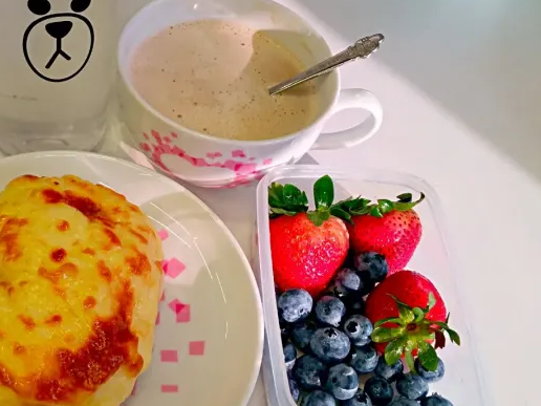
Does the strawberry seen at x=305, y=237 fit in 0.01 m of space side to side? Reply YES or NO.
NO
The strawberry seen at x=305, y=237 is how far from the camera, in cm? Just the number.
53.5
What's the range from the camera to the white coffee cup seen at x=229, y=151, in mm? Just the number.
537
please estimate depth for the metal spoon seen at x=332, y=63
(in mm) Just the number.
560
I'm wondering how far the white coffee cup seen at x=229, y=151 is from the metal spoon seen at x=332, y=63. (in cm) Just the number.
7.2
